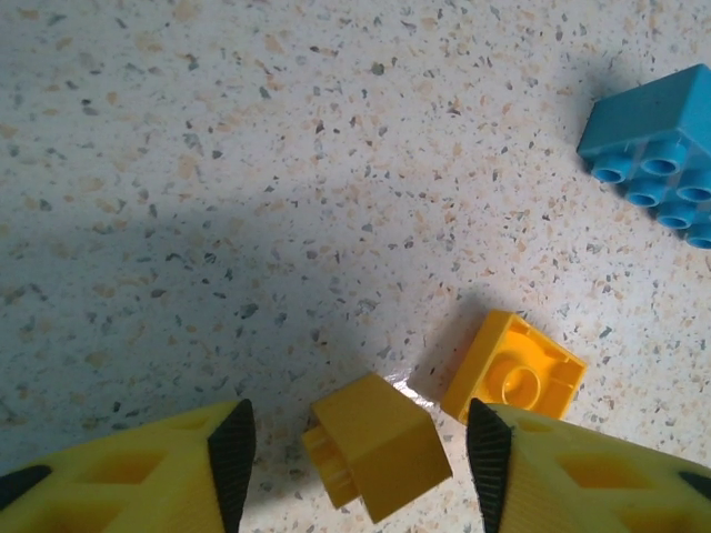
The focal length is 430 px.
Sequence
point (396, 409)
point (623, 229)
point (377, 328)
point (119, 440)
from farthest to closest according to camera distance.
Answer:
point (623, 229), point (377, 328), point (396, 409), point (119, 440)

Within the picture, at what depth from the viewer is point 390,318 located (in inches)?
4.60

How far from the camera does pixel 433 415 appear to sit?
0.401ft

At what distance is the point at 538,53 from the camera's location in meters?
0.130

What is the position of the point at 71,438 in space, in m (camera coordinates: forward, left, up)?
(0.093, 0.062, -0.037)

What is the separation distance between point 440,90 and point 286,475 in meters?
0.110

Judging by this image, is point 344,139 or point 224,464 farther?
point 344,139

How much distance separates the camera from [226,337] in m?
0.103

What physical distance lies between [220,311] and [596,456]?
0.264 feet

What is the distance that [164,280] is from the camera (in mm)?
98

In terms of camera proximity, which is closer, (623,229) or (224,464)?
(224,464)

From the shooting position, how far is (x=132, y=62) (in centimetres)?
9.4

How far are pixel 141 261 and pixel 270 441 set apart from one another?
0.053 metres

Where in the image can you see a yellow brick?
[378,446]

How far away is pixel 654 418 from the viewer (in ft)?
0.497

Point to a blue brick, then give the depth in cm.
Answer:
(657,150), 11.5 cm

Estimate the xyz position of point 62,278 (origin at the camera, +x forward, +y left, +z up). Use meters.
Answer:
(0.091, 0.062, -0.003)

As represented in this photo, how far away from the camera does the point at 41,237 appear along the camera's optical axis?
0.295 feet

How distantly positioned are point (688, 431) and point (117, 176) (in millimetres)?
202
